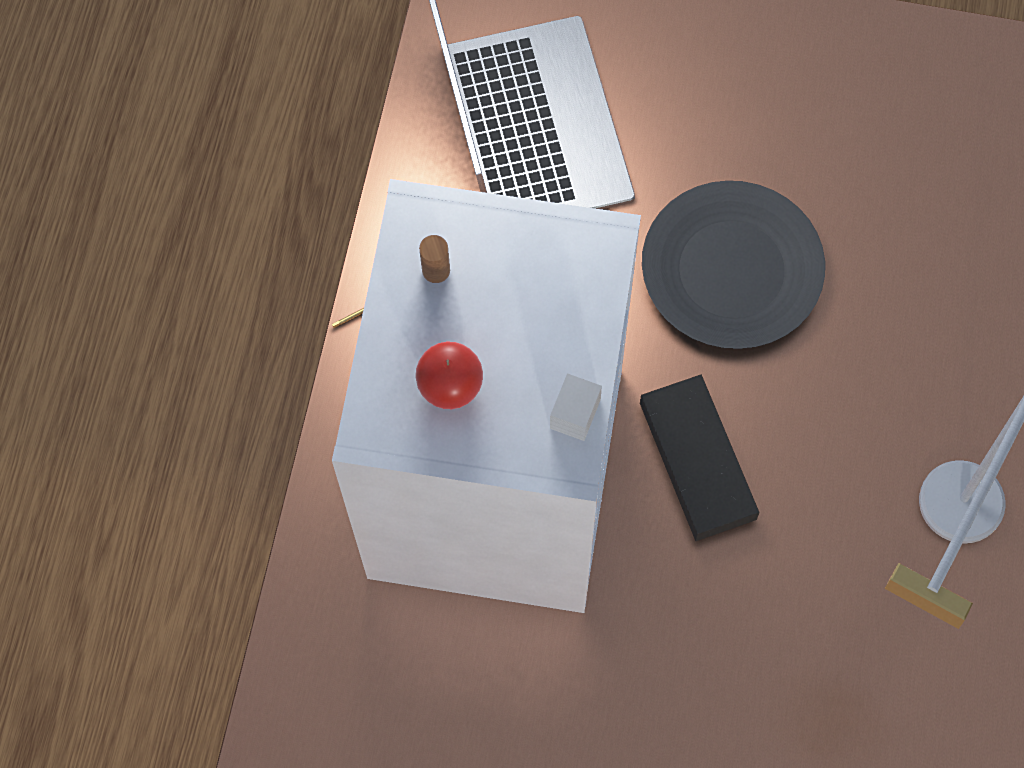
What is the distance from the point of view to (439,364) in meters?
2.049

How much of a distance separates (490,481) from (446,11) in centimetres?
99.5

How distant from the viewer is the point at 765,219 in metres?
2.701

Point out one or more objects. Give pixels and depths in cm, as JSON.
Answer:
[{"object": "box", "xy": [699, 457], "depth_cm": 255.3}, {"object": "plate", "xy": [733, 264], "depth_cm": 268.3}]

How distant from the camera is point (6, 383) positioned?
346.2 centimetres

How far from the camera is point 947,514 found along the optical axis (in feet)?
8.338

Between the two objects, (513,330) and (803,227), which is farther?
(803,227)

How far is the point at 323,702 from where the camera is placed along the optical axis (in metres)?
2.481

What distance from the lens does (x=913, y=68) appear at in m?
2.792

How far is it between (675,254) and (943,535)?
0.522 meters

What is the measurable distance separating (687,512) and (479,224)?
0.562m

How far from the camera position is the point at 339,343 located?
8.700ft

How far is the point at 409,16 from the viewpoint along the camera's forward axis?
9.280 feet

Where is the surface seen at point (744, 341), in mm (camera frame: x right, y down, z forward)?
(311, -57, 2626)

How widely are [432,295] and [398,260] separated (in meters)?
0.057

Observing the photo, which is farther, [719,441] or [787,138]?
[787,138]

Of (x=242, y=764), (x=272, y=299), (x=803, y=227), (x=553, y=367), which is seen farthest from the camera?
(x=272, y=299)

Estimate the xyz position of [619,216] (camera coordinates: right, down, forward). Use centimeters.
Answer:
(11.9, -18.6, 217.9)
